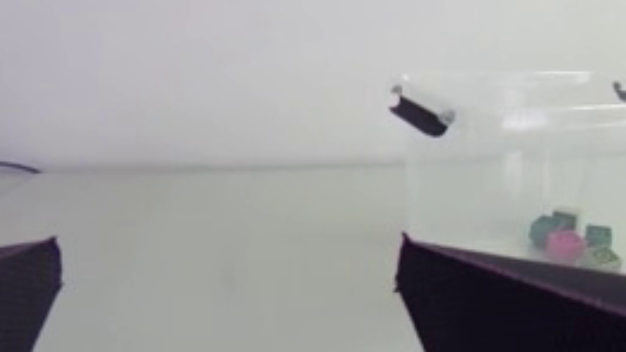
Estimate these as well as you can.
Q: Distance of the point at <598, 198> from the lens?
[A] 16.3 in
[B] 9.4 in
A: A
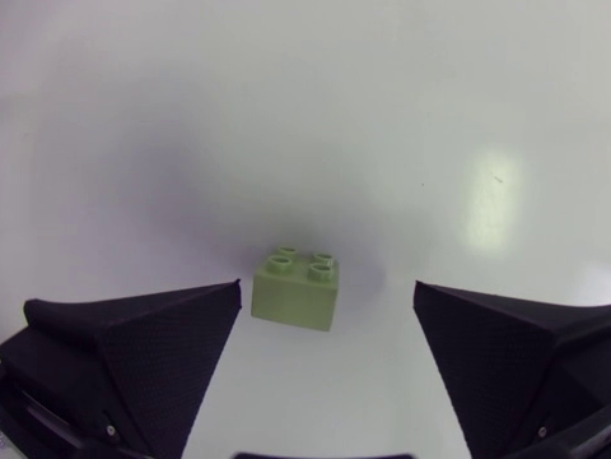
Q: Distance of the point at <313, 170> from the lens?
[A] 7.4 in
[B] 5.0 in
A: B
